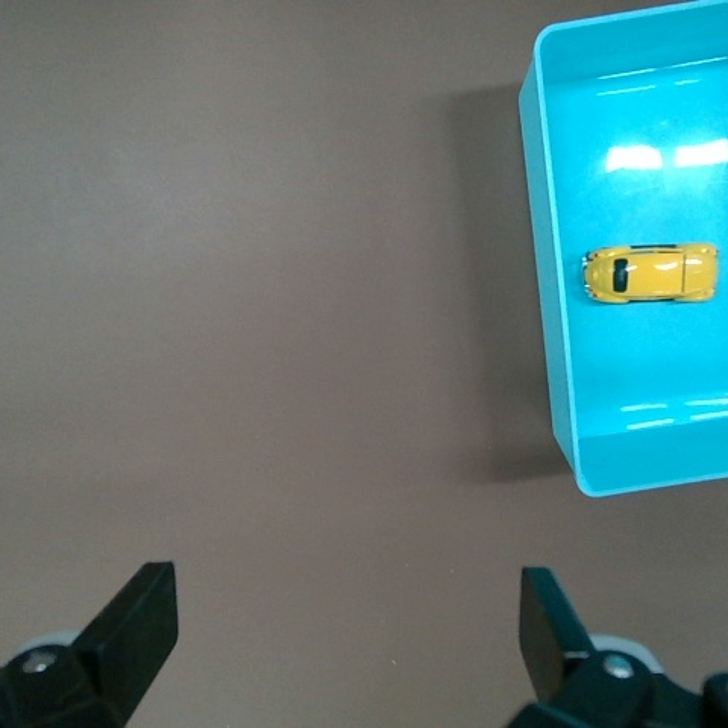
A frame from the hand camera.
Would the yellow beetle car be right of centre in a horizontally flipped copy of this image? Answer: no
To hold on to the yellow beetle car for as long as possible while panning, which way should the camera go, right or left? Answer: right
